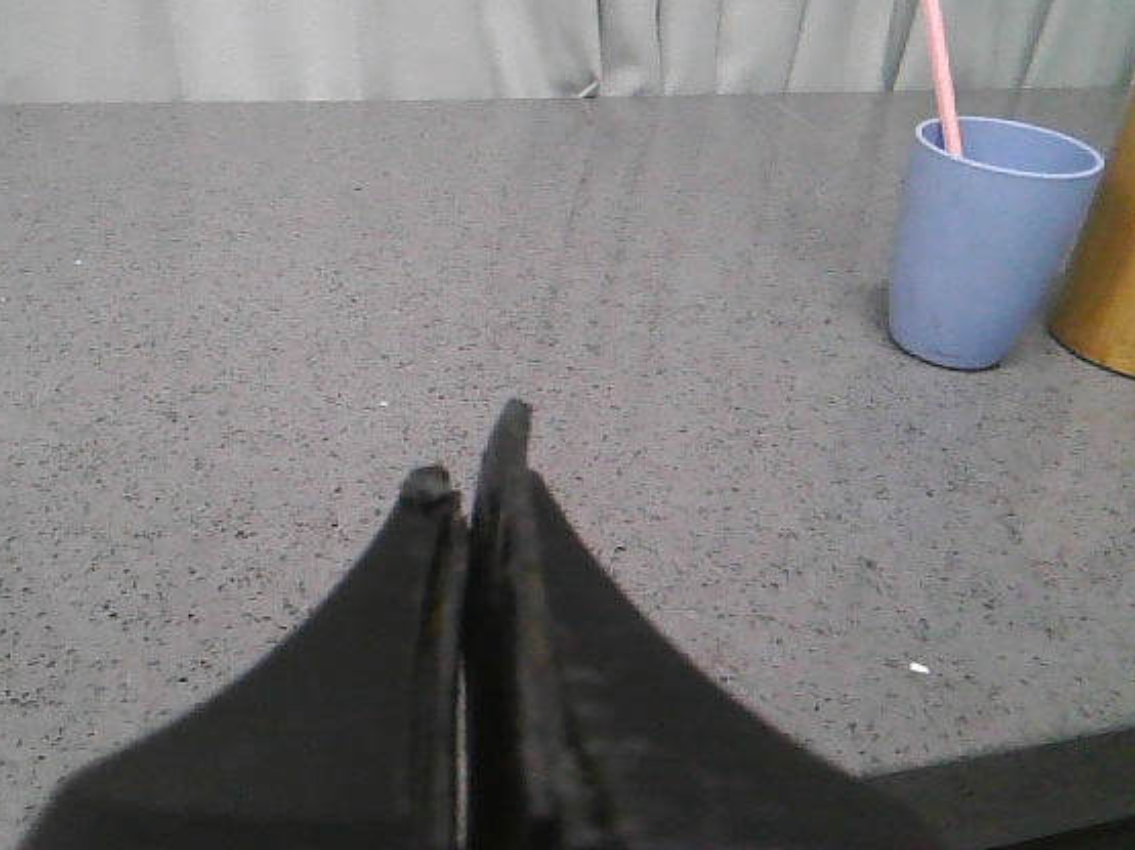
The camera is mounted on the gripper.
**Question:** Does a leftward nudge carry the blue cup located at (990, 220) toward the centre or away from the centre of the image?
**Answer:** toward the centre

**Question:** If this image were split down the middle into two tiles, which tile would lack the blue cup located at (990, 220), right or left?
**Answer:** left

